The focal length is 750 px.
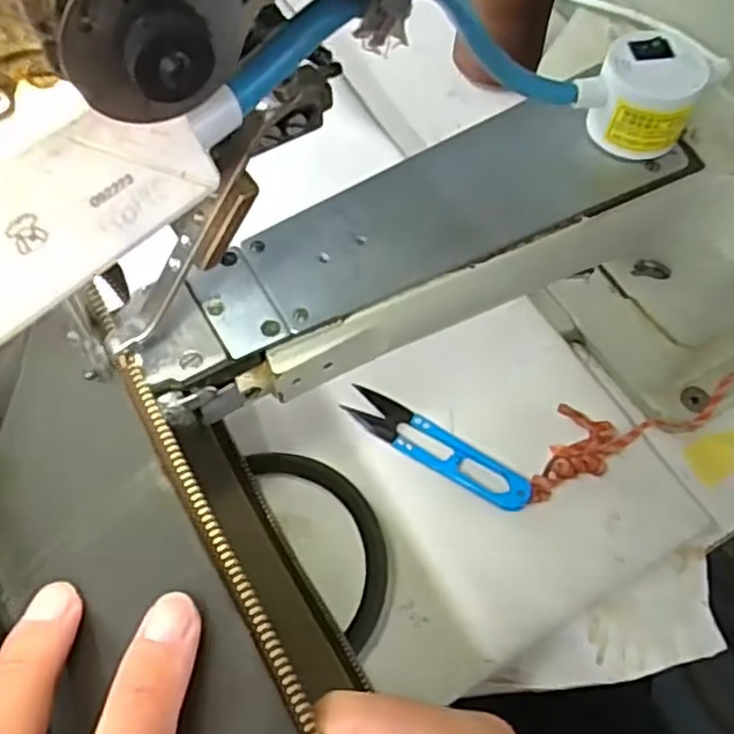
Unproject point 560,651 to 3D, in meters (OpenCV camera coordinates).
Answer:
(0.091, 0.135, 0.354)

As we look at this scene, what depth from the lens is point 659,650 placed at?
14.18 inches

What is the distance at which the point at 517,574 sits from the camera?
34.1cm

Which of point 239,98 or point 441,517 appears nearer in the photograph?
point 239,98

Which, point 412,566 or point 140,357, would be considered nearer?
point 140,357

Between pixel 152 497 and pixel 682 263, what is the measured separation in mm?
243

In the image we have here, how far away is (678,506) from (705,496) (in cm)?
3.3

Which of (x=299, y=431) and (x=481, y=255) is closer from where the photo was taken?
(x=481, y=255)

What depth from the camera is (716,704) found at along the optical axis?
2.894ft

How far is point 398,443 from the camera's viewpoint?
37.2 cm

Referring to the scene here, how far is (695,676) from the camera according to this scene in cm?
90.7

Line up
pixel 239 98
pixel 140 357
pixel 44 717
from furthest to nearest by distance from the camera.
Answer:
pixel 140 357, pixel 44 717, pixel 239 98

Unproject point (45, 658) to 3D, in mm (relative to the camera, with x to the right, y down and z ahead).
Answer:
(-82, 74, 190)

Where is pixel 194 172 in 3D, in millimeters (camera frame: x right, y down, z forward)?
(-32, -36, 138)

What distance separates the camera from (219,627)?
7.79 inches

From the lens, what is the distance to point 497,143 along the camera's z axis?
29.0 cm

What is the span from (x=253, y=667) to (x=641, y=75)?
232 mm

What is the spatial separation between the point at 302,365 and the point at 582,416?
17.0 centimetres

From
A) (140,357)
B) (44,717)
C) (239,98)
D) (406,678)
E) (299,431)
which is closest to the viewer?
(239,98)

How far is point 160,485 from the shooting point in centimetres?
21.5

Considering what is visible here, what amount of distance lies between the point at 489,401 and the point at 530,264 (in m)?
0.117

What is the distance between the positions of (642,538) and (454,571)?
9.2 centimetres

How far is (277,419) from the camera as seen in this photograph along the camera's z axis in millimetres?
382
